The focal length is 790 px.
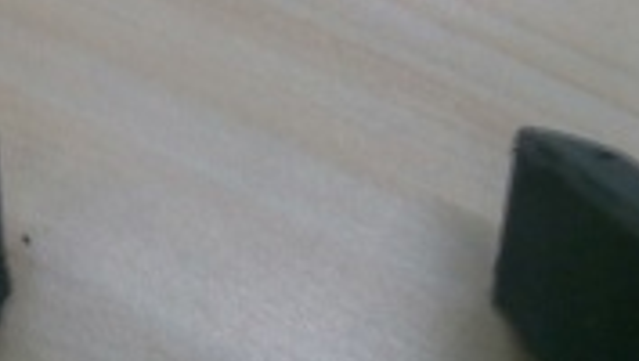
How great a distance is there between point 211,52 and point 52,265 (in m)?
0.047

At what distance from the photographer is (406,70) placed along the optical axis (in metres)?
0.142

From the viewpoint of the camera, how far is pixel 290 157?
0.132 m

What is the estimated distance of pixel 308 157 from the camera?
132 mm

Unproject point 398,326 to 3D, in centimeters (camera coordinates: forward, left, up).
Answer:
(12.3, -1.1, -2.2)

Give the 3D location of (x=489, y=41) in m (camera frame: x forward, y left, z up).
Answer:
(0.147, -0.030, 0.025)

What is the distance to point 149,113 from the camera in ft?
0.431

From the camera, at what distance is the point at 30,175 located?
124mm

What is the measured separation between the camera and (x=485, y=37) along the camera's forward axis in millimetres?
147

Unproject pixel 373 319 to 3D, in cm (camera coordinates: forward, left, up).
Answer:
(12.3, -0.7, -2.1)

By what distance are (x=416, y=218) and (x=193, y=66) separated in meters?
0.046

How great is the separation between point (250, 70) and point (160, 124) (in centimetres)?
1.9

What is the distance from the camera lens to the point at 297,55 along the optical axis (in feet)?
0.461

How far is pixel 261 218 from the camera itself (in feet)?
0.416

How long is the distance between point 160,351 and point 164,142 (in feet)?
0.114

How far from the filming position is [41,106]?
12.9 cm

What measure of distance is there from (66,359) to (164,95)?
0.047 meters
